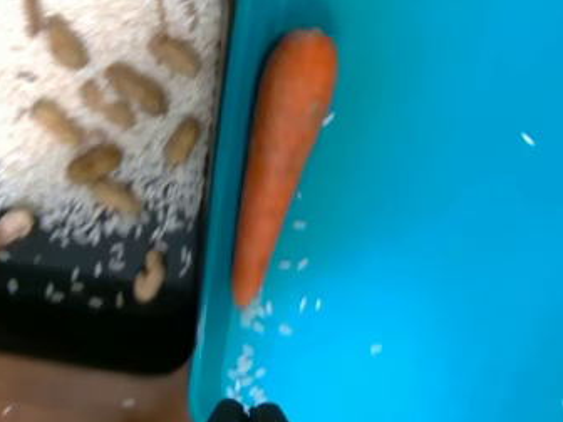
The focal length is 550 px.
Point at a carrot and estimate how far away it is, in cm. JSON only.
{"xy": [302, 64], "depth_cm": 20.4}
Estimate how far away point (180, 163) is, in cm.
24.4
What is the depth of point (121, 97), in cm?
23.4
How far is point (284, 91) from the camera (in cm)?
20.8
